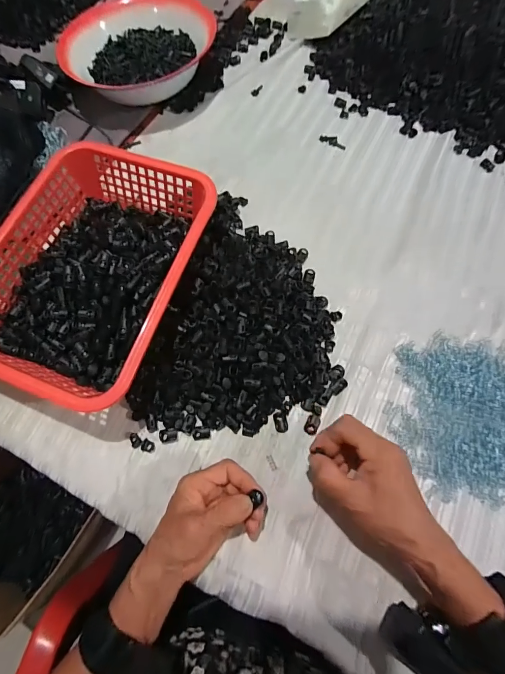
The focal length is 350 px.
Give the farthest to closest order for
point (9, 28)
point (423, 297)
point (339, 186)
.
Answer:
1. point (9, 28)
2. point (339, 186)
3. point (423, 297)

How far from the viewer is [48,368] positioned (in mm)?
380

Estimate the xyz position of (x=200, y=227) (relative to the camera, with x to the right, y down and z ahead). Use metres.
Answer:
(-0.060, -0.124, 0.390)

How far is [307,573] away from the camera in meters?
0.35

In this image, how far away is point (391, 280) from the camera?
1.573 ft

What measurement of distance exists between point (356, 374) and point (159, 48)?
62.2 cm

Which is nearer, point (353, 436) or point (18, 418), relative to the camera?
point (353, 436)

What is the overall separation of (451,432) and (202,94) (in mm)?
615

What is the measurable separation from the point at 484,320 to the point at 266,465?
323 millimetres

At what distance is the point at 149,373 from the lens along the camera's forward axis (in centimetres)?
39.2

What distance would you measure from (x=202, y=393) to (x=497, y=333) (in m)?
0.37

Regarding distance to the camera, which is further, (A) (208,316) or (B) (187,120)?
(B) (187,120)

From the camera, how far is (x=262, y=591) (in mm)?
336

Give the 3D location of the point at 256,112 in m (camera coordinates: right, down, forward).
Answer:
(0.003, -0.378, 0.581)

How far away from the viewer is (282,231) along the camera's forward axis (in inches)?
19.49

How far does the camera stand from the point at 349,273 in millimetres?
484

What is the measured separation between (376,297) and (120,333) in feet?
1.05

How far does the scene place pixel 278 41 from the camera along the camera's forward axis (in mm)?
646

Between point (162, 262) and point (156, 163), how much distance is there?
12.4 cm

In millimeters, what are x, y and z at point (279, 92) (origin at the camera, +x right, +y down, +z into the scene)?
(43, -423, 601)

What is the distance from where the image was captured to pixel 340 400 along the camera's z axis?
41.9 cm

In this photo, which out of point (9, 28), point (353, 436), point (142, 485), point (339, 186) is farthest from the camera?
point (9, 28)

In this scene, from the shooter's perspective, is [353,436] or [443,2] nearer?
[353,436]
